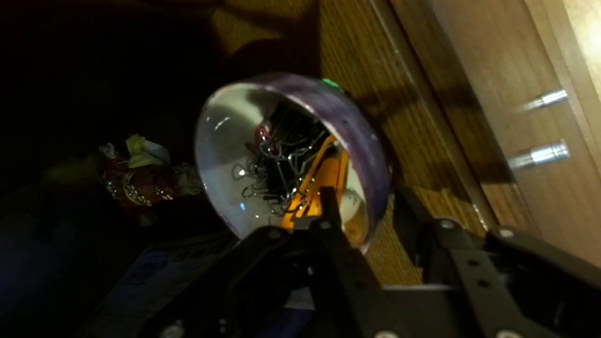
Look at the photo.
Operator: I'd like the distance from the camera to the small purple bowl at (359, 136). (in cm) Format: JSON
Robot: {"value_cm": 14.3}
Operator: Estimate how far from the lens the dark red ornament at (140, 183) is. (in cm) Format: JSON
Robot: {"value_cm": 28.9}
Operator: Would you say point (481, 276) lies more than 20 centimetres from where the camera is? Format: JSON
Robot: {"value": false}
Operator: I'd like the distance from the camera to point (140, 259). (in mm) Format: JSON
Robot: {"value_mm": 373}
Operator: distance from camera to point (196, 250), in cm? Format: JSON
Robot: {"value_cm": 30.3}
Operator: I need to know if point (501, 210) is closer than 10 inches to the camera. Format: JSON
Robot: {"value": true}
